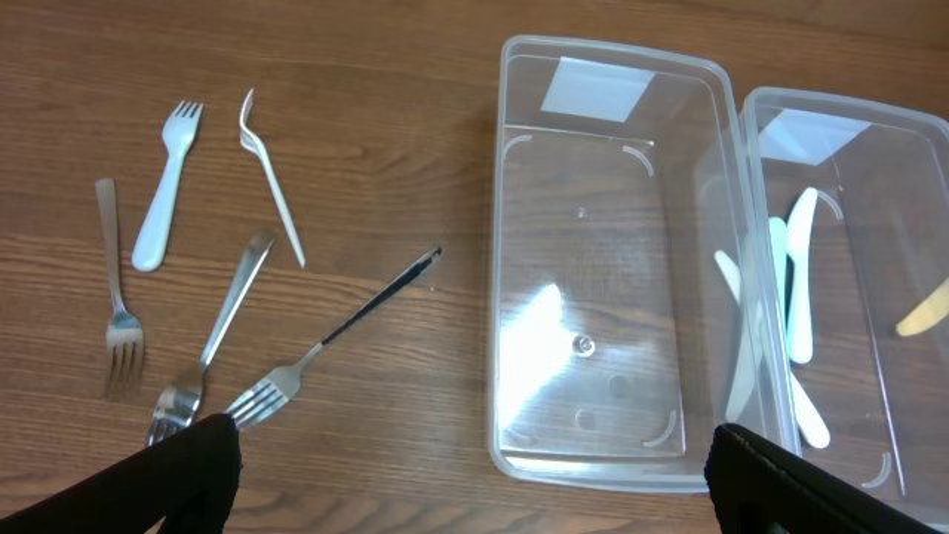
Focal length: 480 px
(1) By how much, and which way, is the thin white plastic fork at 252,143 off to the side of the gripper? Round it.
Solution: 0.19 m to the left
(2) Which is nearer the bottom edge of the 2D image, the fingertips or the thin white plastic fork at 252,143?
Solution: the fingertips
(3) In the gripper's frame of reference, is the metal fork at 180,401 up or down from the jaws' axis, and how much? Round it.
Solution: 0.16 m down
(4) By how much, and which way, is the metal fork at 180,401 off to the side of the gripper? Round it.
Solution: 0.21 m to the left
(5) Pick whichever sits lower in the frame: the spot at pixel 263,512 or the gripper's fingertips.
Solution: the spot at pixel 263,512
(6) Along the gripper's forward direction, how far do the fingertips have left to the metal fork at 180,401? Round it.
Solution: approximately 0.19 m
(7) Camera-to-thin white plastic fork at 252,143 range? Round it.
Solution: approximately 0.41 m
